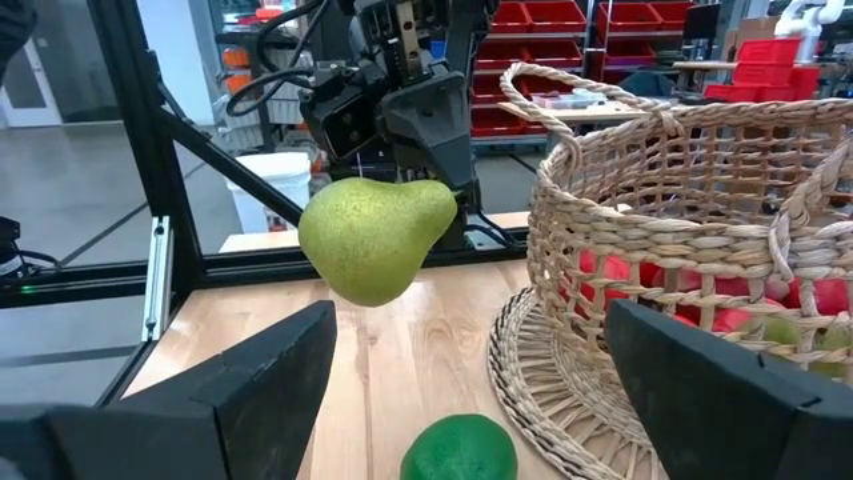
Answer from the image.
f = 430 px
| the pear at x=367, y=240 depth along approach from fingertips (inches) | 5 |
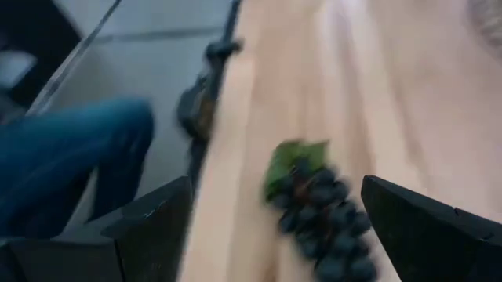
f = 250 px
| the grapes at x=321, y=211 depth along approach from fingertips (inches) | 3 |
